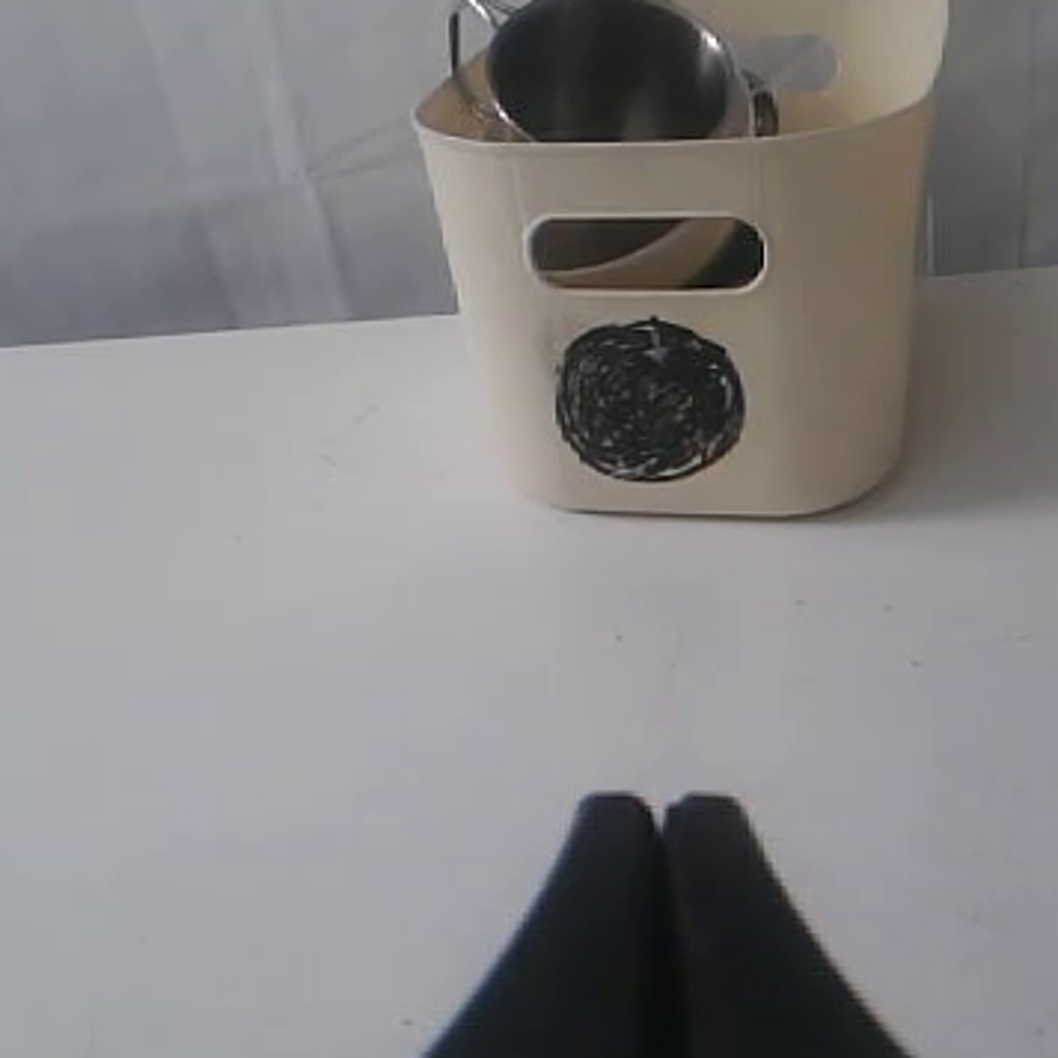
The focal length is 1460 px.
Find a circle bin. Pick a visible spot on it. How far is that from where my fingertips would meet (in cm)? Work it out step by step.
Where the fingertips would meet: at (660, 901), depth ≈ 12.0 cm
Circle bin: at (747, 399), depth ≈ 49.2 cm
Ahead = object depth − fingertip depth = 49.2 − 12.0 = 37.2 cm
Right of the fingertips ≈ 3.5 cm
Down from the fingertips ≈ -7.0 cm
Straight-line distance = √(ahead² + right² + down²) = √(37.2² + 3.5² + (-7.0)²) = 38.0 cm
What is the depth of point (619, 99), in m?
0.52
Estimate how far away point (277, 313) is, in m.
0.81
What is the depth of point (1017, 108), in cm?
74.3
